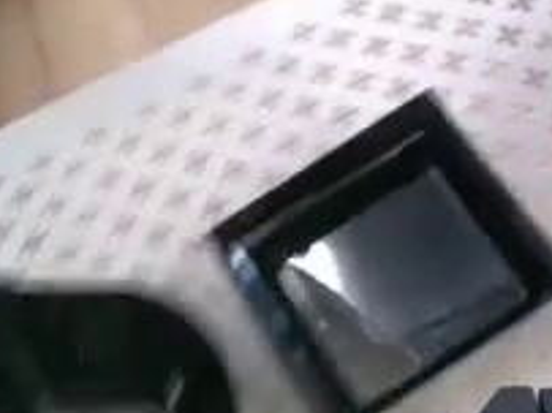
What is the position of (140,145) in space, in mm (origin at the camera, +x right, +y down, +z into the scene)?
(-35, -16, 250)

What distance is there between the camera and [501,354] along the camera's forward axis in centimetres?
18.4

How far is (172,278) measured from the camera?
0.738 ft

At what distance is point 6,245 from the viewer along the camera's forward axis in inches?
9.82

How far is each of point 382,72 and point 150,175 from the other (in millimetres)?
66

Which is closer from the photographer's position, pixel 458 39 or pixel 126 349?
pixel 126 349

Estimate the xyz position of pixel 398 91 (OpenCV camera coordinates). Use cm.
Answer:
(3.2, -2.9, 22.6)

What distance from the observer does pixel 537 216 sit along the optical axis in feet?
0.643

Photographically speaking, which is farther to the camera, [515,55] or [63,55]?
[63,55]

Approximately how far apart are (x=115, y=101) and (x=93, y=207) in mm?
34

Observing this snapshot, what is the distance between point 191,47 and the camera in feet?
0.856

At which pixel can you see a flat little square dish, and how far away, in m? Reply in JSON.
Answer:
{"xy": [390, 289], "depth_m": 0.195}

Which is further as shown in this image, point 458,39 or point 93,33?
point 93,33

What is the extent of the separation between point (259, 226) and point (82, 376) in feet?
0.164

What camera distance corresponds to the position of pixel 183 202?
0.235 m

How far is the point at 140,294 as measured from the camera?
208mm

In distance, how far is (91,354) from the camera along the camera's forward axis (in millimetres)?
204

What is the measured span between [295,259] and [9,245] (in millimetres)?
85
